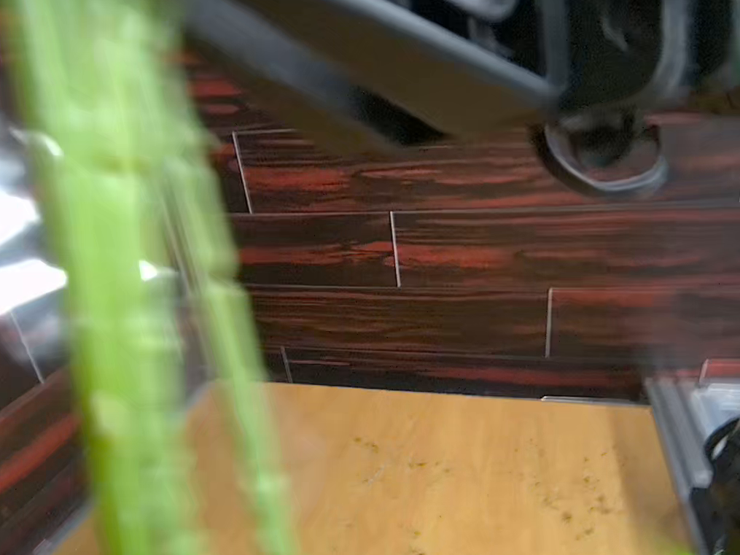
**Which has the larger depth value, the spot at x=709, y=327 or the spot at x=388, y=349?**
spot at x=388, y=349

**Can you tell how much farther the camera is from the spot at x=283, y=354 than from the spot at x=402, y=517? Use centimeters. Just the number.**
30.2

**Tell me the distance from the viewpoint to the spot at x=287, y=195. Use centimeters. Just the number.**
72.8

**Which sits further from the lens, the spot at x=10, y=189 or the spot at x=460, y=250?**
spot at x=460, y=250

